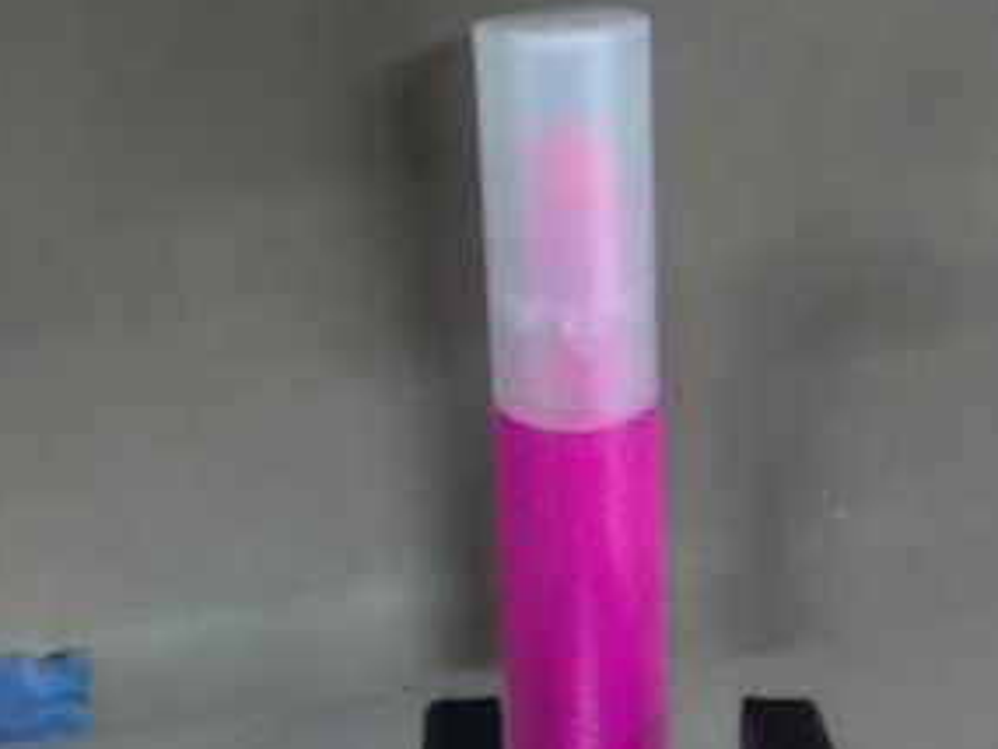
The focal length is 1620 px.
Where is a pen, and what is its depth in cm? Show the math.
Pixel: (562, 71)
Opposite edges: (503, 532), (660, 528)
Apparent size = √((660 - 503)² + (532 - 528)²) = 157 px
Real size ≈ 1.5 cm
Distance from the camera = focal length · real size / apparent size = 1620 · 1.5 / 157 = 15.5 cm
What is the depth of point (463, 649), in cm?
17.0
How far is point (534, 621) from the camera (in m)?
0.155
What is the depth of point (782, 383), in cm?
16.4
